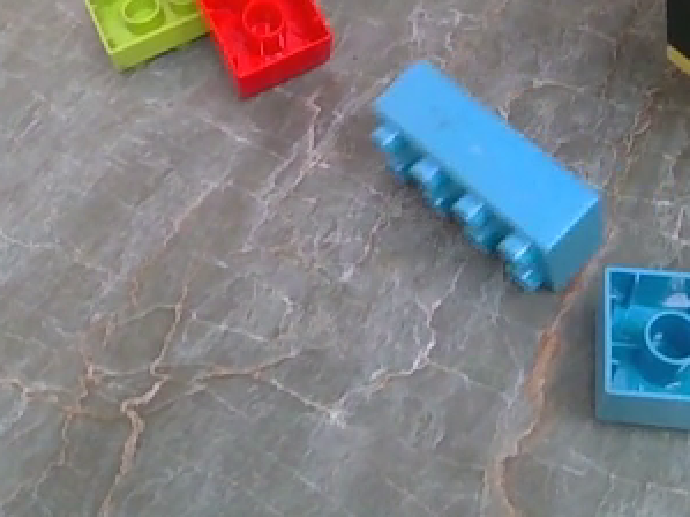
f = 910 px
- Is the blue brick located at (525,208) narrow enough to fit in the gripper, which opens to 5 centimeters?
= Yes
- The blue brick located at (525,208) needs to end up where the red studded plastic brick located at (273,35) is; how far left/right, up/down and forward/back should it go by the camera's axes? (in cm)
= left by 6.5; up by 4.8; forward by 5.3
